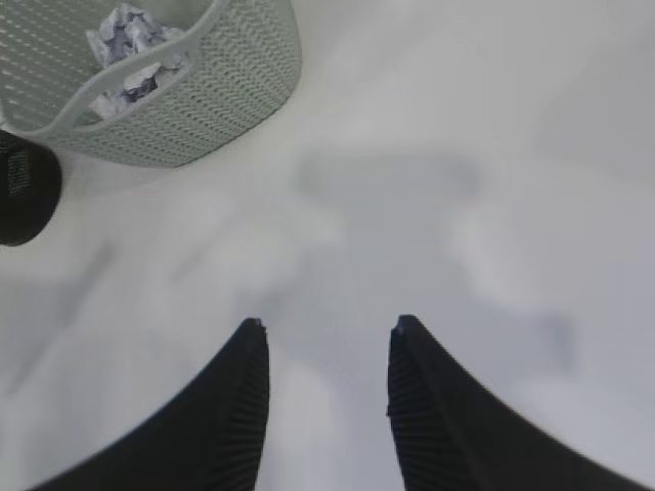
(1) What's the length of the vector from point (630, 272) to point (581, 212) (mm)? No need to be exact.
Solution: About 31 mm
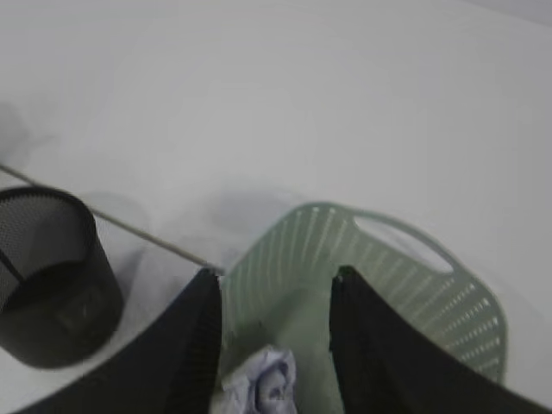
(2) What's the length of the vector from point (493, 361) to point (245, 285) (mm)? No need to be exact.
Solution: About 149 mm
